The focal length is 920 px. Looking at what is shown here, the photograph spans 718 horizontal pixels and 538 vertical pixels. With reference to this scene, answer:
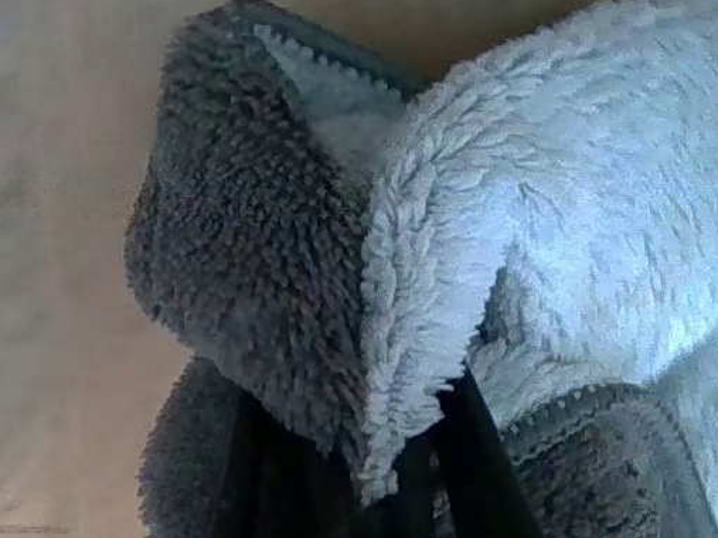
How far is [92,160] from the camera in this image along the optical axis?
175 millimetres

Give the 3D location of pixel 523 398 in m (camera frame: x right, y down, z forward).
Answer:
(0.026, 0.021, 0.150)

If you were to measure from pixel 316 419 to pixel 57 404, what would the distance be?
10.8 centimetres

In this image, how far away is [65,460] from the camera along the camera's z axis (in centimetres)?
19.4

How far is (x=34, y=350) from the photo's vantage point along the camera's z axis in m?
0.186

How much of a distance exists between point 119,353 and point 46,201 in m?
0.034

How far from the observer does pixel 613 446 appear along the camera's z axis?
0.522 ft

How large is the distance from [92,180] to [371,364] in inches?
3.83

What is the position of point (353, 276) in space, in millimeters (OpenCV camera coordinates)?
(-1, 1, 101)

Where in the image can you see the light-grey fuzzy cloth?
[639, 210]

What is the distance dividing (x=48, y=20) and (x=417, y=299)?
101 mm

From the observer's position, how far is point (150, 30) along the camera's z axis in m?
0.170

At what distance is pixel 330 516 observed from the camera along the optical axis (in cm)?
9.3

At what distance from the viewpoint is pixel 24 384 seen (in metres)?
0.189

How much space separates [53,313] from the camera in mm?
184
